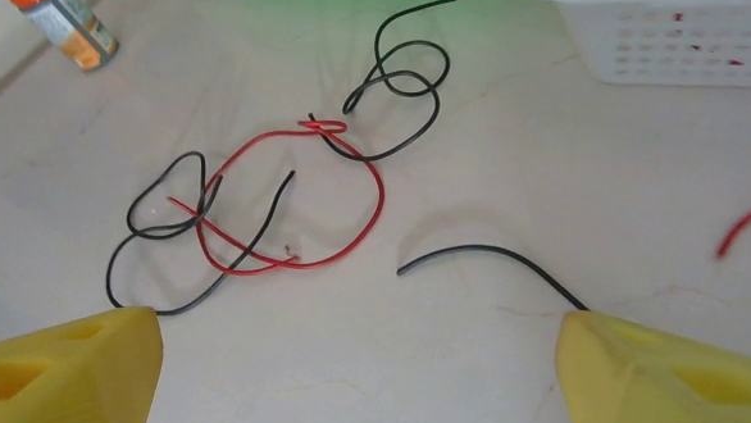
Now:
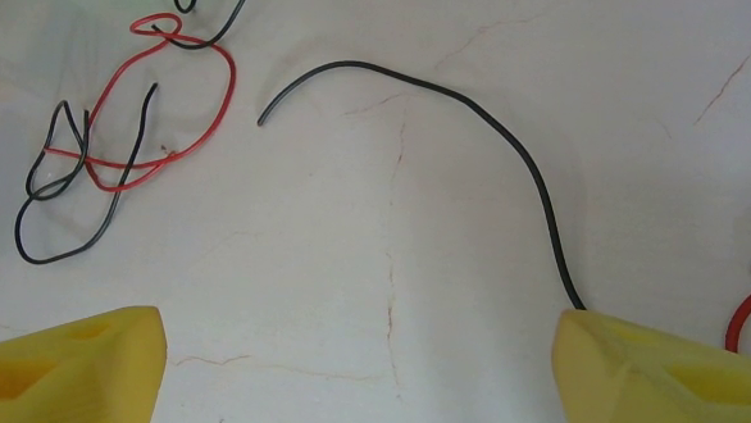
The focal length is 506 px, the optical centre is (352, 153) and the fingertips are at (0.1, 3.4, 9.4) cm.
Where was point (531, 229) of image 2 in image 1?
out of view
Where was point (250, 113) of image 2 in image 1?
[390, 255]
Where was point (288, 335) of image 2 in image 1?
out of view
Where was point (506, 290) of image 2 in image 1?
out of view
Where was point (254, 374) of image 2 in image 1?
out of view
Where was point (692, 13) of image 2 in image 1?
out of view
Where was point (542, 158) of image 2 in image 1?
out of view
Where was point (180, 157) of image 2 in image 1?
[302, 267]
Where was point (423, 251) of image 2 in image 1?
out of view
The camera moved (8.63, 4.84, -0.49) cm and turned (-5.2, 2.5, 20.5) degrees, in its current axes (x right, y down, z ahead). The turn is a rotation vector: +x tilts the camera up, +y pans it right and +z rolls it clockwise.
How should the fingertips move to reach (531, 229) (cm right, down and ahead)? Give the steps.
Same point in image 1: out of view, so can't triangulate
Depth ≈ 20.4 cm
Right of the camera = (x − centre x) × depth ÷ focal length = (531 − 352) × 20.4 ÷ 506 = 7.2 cm
Down from the camera = (y − centre y) × depth ÷ focal length = (229 − 153) × 20.4 ÷ 506 = 3.1 cm
Offset = (right, down, depth) − fingertips = (7.2, 3.1, 20.4) − (0.1, 3.4, 9.4) = (7.1, -0.3, 11.0) cm
Is that point where the fingertips would close? no
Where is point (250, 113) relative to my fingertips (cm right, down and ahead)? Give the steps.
Same point in image 1: (390, 255)
Lens distortion: small
Corrected for the turn = (390, 255) rotated by (5.2, -2.5, -20.5) degrees = (393, 193)
Shift in x = 393 − 250 = 143 px
Pixels from centre = 393 − 352 = 41 px
Depth = (focal length × move right − pixels from centre × move ahead) ÷ shift = (506 × 8.63 − 41 × (-0.49)) ÷ 143 = (4366.78 − (-20.09)) ÷ 143 = 4386.87 ÷ 143 = 30.7 cm
Right of the camera = (x − centre x) × depth ÷ focal length = (250 − 352) × 30.7 ÷ 506 = -6.2 cm
Down from the camera = (y − centre y) × depth ÷ focal length = (113 − 153) × 30.7 ÷ 506 = -2.4 cm
Offset = (right, down, depth) − fingertips = (-6.2, -2.4, 30.7) − (0.1, 3.4, 9.4) = (-6.3, -5.8, 21.3) cm
Is that point where the fingertips would close? no
